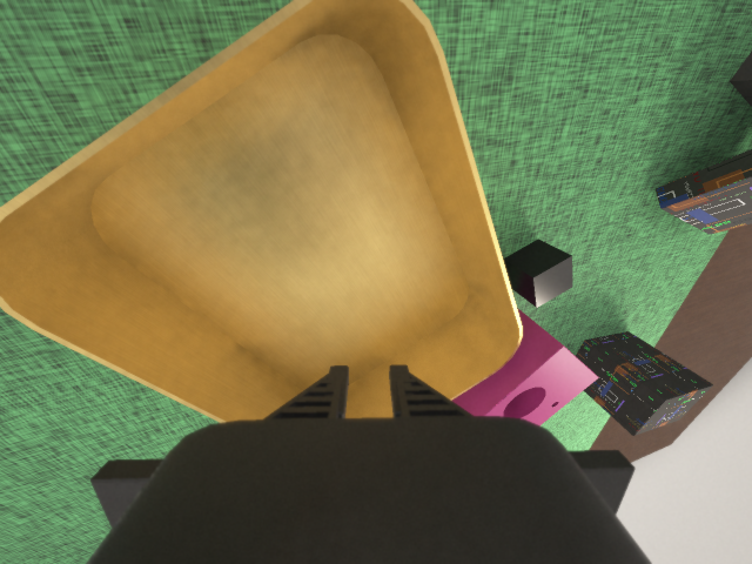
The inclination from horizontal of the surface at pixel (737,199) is 45°.
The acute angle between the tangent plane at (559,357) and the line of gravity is 89°.
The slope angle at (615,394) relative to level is 90°.
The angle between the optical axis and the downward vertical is 35°.
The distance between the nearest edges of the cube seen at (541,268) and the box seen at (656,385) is 6 in.
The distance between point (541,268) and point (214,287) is 9 in.
